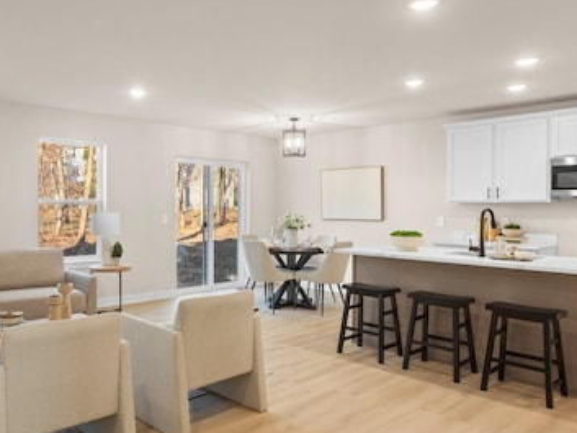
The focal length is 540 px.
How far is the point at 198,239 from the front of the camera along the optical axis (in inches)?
320

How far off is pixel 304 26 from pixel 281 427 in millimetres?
2595

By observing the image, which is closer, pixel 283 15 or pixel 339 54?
pixel 283 15

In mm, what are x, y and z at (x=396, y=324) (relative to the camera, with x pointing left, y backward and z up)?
(-902, -4864, -938)

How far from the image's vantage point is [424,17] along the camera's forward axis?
3.67 m

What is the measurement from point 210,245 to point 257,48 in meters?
4.53

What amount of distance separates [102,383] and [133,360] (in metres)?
0.63

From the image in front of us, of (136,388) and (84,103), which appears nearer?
(136,388)

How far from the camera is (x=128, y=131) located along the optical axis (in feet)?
23.0

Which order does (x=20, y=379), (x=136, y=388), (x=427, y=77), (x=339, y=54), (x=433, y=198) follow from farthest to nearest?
(x=433, y=198) → (x=427, y=77) → (x=339, y=54) → (x=136, y=388) → (x=20, y=379)

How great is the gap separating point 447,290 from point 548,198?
2218 mm

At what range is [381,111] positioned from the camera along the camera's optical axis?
6960mm

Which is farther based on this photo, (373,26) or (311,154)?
(311,154)

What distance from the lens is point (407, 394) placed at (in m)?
3.98

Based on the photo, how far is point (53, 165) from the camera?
6272mm

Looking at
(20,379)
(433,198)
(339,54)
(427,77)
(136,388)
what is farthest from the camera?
(433,198)

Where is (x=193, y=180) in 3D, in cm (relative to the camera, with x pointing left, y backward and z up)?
(144, -803, 54)

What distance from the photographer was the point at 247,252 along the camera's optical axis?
686 cm

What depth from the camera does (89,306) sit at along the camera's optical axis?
216 inches

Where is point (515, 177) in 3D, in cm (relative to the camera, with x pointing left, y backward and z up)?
(-247, -652, 42)

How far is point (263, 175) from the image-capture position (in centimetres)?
898

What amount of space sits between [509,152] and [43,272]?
210 inches

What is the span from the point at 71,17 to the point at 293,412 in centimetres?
293
